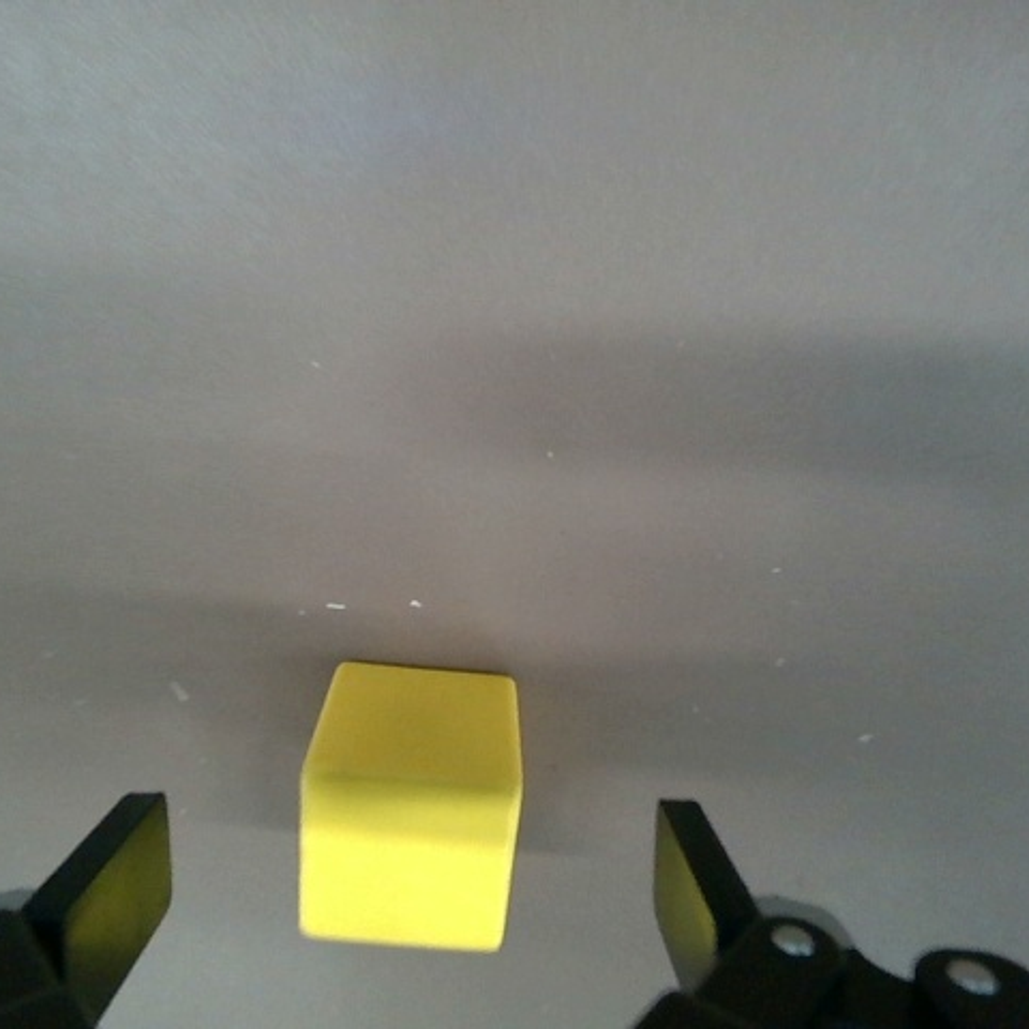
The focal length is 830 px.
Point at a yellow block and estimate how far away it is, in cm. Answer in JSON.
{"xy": [414, 755], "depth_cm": 18.8}
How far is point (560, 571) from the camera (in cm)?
21.6
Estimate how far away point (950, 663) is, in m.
0.220
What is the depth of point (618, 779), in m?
0.236
